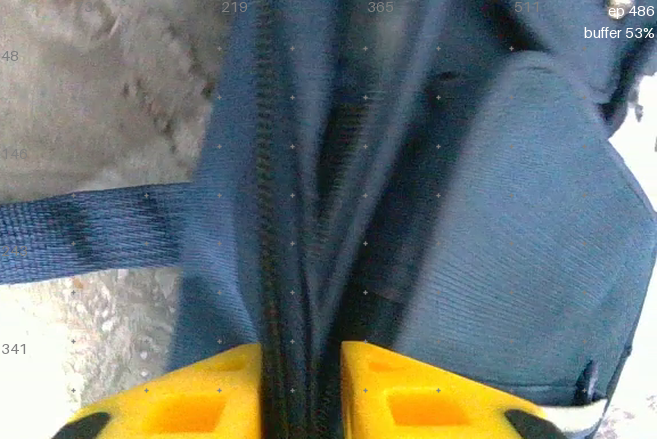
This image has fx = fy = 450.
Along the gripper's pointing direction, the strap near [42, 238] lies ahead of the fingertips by 0.030 m.
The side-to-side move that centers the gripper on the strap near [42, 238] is 0.068 m left.
